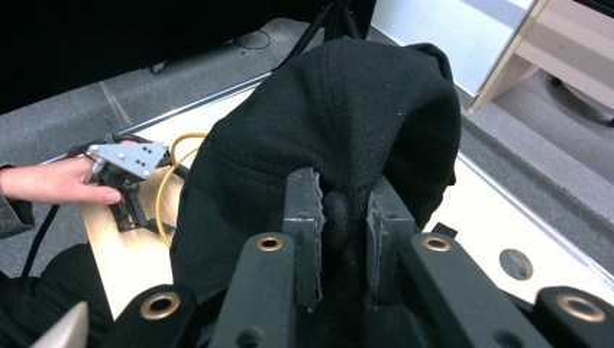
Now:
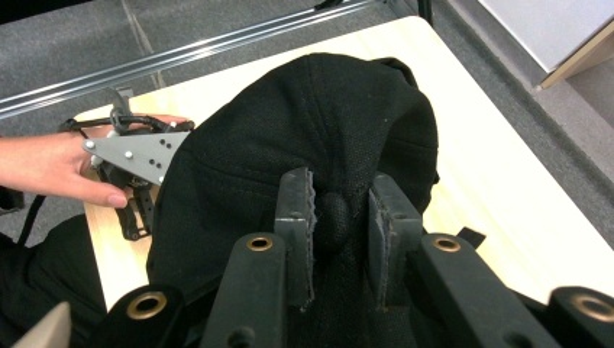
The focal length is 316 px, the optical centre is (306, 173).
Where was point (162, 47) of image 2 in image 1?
[140, 119]
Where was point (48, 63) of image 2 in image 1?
[36, 145]
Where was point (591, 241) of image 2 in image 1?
[487, 194]
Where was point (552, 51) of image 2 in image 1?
[471, 79]
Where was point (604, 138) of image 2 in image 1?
[533, 143]
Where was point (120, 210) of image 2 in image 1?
[115, 206]
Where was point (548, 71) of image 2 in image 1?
[473, 96]
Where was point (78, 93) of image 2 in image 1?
hidden
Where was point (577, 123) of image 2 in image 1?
[508, 134]
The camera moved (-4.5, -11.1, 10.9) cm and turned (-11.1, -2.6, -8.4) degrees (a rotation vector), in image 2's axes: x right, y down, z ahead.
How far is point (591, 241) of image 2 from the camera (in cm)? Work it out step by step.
Match in image 1: (487, 194)
Lens distortion: small
With the camera's turn undone = (487, 194) rotated by (11.1, 2.6, 8.4) degrees = (505, 161)
Shift in x = 505 − 591 = -86 px
Pixels from centre = 505 − 306 = 199 px
Depth = (focal length × move right − pixels from centre × move ahead) ÷ shift = (316 × (-4.5) − 199 × 10.9) ÷ (-86) = (-1422 − 2169.1) ÷ (-86) = -3591.1 ÷ (-86) = 41.8 cm
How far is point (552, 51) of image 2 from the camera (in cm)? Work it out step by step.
Match in image 1: (471, 79)
Lens distortion: small
With the camera's turn undone = (471, 79) rotated by (11.1, 2.6, 8.4) degrees = (521, 34)
Shift in x = 521 − 552 = -31 px
Pixels from centre = 521 − 306 = 215 px
Depth = (focal length × move right − pixels from centre × move ahead) ÷ shift = (316 × (-4.5) − 215 × 10.9) ÷ (-31) = (-1422 − 2343.5) ÷ (-31) = -3765.5 ÷ (-31) = 121.5 cm
